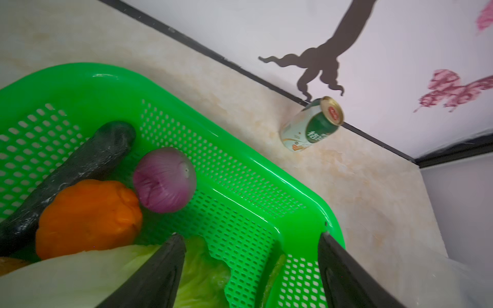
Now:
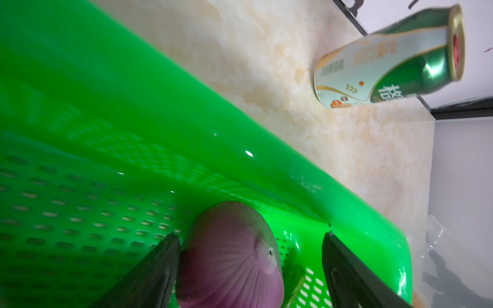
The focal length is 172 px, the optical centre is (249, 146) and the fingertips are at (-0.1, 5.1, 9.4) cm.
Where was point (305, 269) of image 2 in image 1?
[292, 254]
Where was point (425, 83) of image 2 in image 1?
[326, 129]
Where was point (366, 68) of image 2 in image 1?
[298, 125]
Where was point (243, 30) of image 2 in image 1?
[238, 117]
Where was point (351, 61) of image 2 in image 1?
[293, 123]
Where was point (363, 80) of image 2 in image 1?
[299, 131]
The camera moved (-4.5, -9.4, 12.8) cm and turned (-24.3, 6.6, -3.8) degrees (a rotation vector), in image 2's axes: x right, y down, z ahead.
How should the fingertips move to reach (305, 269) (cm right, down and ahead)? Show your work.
Same point in image 1: (292, 254)
Lens distortion: small
Without the rotation = (292, 254) rotated by (24.3, -6.6, 3.8) degrees = (263, 170)
Shift in y = 170 − 269 = -99 px
Pixels from centre = 170 − 146 = 24 px
Depth = (focal length × move down − pixels from centre × move ahead) ÷ shift = (172 × (-9.4) − 24 × 12.8) ÷ (-99) = (-1616.8 − 307.2) ÷ (-99) = -1924 ÷ (-99) = 19.4 cm
Right of the camera ≈ 6.4 cm
Down from the camera ≈ 13.0 cm
Offset = (right, down, depth) − fingertips = (6.4, 13.0, 19.4) − (-0.1, 5.1, 9.4) = (6.5, 7.9, 10.0) cm
Between the fingers? no
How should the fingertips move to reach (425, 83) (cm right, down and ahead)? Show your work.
Same point in image 1: (326, 129)
Lens distortion: small
Without the rotation = (326, 129) rotated by (24.3, -6.6, 3.8) degrees = (315, 55)
Shift in x = 315 − 425 = -110 px
Pixels from centre = 315 − 249 = 66 px
Depth = (focal length × move right − pixels from centre × move ahead) ÷ shift = (172 × (-4.5) − 66 × 12.8) ÷ (-110) = (-774 − 844.8) ÷ (-110) = -1618.8 ÷ (-110) = 14.7 cm
Right of the camera ≈ 15.1 cm
Down from the camera ≈ -5.0 cm
Offset = (right, down, depth) − fingertips = (15.1, -5.0, 14.7) − (-0.1, 5.1, 9.4) = (15.2, -10.1, 5.3) cm
Between the fingers? no
